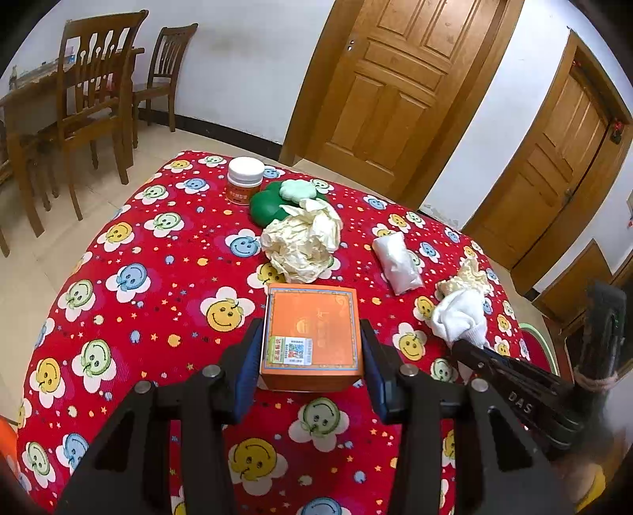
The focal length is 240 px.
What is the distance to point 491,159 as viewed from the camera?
1.069m

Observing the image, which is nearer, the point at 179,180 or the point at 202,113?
the point at 179,180

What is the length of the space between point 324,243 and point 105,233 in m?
0.207

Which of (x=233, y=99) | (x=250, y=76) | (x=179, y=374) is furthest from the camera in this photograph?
(x=233, y=99)

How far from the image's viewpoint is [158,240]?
0.188 m

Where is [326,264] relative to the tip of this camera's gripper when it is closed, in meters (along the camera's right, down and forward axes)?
(0.010, -0.033, 0.068)

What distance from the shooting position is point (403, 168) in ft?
4.959

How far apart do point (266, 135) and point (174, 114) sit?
871 mm

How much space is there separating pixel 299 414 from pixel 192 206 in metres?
0.218

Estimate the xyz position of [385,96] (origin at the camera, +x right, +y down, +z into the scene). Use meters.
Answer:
(0.454, -1.054, 1.241)

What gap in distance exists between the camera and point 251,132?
1.463m

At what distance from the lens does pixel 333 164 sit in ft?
5.433

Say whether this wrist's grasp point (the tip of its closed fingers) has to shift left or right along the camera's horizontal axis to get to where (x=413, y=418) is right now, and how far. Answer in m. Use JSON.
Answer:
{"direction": "right", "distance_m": 0.028}

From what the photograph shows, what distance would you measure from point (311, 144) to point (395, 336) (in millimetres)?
1680

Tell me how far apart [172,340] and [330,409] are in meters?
0.116

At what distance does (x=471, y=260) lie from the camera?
0.820 feet

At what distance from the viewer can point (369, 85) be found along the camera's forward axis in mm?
1224

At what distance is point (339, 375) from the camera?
0.307 feet

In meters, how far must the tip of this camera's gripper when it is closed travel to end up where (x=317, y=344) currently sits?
0.031

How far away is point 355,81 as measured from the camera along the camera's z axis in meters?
1.232

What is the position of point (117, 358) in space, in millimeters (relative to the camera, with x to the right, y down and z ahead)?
(-130, 64, 113)

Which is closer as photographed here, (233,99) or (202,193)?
(202,193)

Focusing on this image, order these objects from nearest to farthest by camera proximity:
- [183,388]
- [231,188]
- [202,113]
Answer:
[183,388], [231,188], [202,113]

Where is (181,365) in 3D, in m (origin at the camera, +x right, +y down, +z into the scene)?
(-0.085, 0.067, 0.130)

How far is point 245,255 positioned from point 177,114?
2003mm

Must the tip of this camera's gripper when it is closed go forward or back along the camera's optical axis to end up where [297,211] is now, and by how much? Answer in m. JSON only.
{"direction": "forward", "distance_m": 0.054}

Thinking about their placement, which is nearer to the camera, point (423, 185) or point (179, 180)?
point (179, 180)
